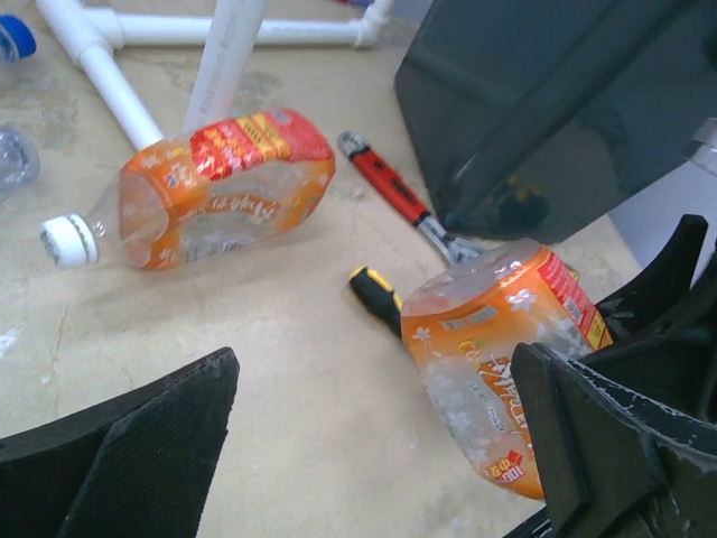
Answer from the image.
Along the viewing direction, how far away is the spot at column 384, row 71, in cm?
67.1 cm.
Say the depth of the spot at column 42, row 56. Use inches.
17.4 in.
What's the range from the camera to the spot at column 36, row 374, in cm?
32.0 cm.
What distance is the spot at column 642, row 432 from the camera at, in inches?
2.9 in.
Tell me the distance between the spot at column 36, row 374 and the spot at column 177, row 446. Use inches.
10.5 in.
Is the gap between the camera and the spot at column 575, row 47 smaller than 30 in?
Yes.
